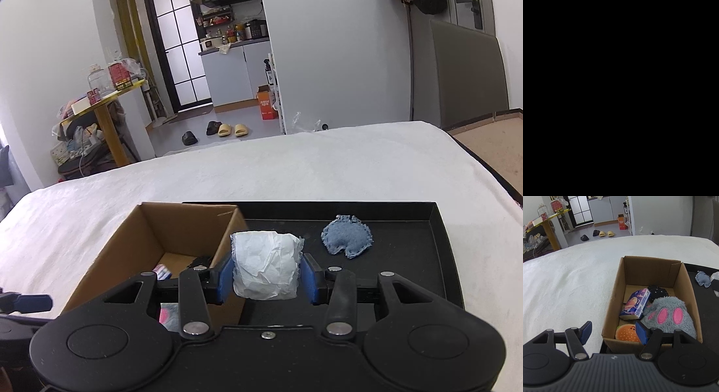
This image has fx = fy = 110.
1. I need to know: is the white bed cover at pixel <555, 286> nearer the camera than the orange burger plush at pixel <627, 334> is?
No.
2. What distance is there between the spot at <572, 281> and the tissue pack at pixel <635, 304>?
291 millimeters.
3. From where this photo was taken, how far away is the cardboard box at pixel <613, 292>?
196 millimeters.
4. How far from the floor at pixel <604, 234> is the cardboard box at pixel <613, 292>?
1889 millimeters.
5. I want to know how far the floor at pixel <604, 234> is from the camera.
1750 millimeters.
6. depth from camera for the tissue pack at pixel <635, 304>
224 millimeters.
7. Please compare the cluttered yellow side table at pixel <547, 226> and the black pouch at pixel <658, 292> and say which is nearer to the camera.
The black pouch.
